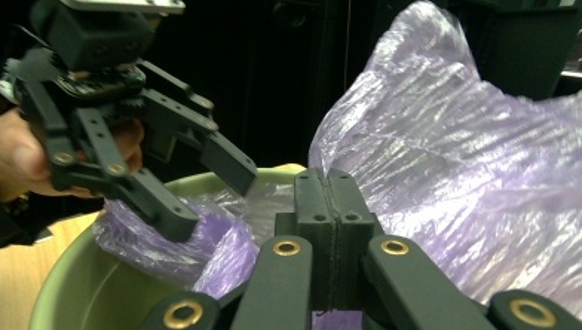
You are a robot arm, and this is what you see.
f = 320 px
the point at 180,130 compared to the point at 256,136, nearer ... The point at 180,130.
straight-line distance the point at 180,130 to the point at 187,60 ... 48 inches.
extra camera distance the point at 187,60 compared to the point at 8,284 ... 37 inches.
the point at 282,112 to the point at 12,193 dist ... 57 inches.
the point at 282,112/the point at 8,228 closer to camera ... The point at 8,228.
